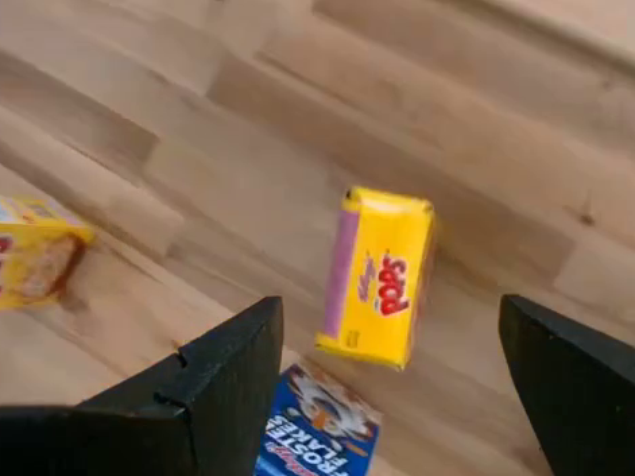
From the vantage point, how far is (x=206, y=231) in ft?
1.132

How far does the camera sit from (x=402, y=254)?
182mm

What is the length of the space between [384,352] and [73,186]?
313mm

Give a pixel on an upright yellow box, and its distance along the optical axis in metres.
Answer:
(379, 277), 0.182 metres

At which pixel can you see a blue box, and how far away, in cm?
[325, 433], 24.6 cm

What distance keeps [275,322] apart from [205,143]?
0.273 metres

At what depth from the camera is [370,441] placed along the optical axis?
0.266 m

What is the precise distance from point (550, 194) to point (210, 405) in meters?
0.277

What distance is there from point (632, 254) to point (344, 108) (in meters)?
0.218

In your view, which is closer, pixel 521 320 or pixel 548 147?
pixel 521 320

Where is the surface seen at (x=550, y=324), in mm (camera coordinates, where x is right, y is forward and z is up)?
(46, 82, -17)

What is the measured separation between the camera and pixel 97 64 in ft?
1.222

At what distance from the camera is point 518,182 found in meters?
0.285

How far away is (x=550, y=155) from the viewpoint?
27.9 centimetres

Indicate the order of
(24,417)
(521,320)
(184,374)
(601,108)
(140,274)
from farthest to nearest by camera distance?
1. (140,274)
2. (601,108)
3. (521,320)
4. (184,374)
5. (24,417)

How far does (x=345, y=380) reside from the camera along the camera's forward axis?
1.034 ft

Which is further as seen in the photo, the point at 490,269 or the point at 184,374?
the point at 490,269

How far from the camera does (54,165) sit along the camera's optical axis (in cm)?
38.2

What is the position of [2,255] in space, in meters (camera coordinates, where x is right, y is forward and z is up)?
(-0.210, 0.309, -0.012)
